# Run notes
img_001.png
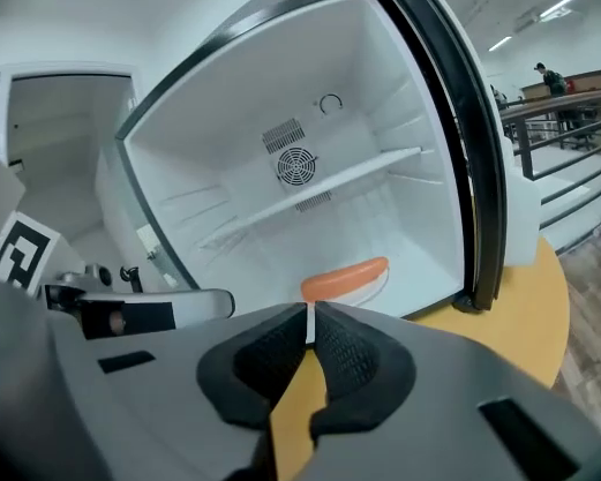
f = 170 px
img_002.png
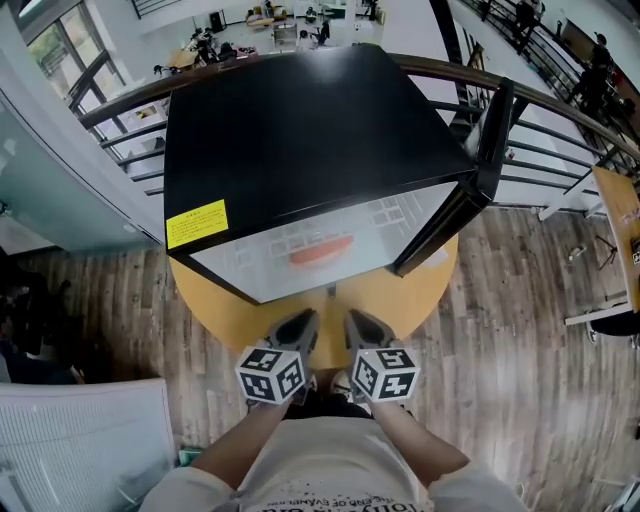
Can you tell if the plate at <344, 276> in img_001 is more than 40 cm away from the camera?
no
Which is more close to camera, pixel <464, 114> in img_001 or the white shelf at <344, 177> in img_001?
pixel <464, 114> in img_001
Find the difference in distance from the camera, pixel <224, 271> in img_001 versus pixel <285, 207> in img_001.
8.6 cm
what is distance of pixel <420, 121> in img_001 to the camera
13.9 cm
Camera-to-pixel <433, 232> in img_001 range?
23.3 cm
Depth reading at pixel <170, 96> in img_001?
13.9 cm
